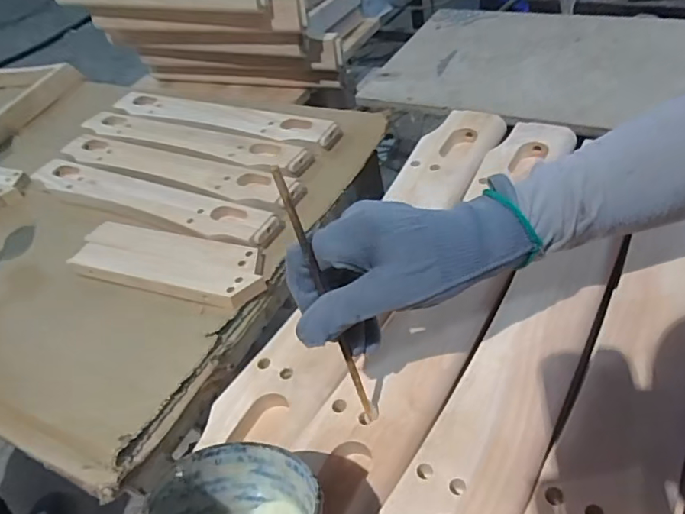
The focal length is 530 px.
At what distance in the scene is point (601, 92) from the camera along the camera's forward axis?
61.0 centimetres

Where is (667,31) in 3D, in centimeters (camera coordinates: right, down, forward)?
(41.9, -29.0, 67.8)

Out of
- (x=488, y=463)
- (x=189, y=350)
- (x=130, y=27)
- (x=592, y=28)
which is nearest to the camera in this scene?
(x=488, y=463)

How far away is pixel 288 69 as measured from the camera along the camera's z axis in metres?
1.08

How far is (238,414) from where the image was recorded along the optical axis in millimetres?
384

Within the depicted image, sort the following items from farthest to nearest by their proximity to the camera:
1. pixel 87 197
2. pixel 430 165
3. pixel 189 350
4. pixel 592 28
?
pixel 87 197 → pixel 592 28 → pixel 189 350 → pixel 430 165

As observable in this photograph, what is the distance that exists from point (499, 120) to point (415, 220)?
1.198 feet

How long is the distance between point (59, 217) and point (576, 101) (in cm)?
80.6

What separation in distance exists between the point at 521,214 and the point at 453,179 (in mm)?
251

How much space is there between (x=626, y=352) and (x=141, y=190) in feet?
2.37

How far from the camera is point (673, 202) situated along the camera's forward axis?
1.017 ft

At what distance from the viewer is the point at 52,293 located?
73.6cm

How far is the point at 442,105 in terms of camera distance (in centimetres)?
64.4

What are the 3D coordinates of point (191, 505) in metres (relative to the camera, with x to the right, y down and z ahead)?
(-0.081, 0.133, 0.283)

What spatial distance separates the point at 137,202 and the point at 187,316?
0.827ft

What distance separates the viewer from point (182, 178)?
0.84 metres

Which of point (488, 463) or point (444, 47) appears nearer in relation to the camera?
point (488, 463)

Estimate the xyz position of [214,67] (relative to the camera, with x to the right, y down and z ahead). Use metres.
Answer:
(-0.273, -0.406, 1.170)

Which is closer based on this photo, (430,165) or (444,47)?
(430,165)

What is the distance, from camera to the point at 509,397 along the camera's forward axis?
349 millimetres

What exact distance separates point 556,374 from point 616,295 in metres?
0.08

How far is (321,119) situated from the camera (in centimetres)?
88.3

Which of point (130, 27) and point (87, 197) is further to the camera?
point (130, 27)
